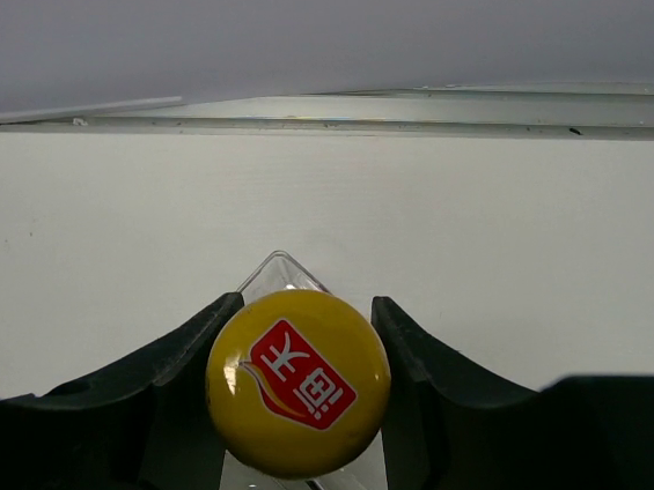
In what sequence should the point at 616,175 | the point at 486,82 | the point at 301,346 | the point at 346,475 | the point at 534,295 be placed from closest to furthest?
the point at 301,346 < the point at 346,475 < the point at 534,295 < the point at 616,175 < the point at 486,82

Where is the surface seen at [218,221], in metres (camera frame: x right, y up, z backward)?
(-0.078, 0.017, -0.325)

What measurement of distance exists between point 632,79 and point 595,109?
3.1cm

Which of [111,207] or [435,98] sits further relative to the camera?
[435,98]

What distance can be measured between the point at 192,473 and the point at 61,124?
354 millimetres

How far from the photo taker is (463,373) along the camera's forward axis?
82mm

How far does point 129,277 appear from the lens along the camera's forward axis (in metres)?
0.315

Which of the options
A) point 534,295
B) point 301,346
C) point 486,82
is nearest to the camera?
point 301,346

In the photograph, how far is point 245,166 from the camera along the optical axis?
0.336 metres

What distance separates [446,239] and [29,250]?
29.9cm

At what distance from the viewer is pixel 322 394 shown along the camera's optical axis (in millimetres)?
82

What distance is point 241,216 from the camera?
32.6cm

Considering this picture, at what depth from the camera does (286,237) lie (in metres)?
0.320

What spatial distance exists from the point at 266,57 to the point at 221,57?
32mm

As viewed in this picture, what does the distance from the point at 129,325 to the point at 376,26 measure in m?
0.259

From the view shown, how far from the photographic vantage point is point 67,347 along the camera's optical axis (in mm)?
304

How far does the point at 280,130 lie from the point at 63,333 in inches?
8.45

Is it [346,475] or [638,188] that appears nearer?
[346,475]

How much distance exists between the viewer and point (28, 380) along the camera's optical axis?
29.8cm

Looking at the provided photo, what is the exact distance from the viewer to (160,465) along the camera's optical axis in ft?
0.243

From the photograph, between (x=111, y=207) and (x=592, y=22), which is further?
(x=111, y=207)

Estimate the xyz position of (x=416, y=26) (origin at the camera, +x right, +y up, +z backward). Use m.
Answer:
(0.057, 0.141, -0.293)

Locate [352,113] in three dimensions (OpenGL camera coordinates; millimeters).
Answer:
(20, 103, -356)
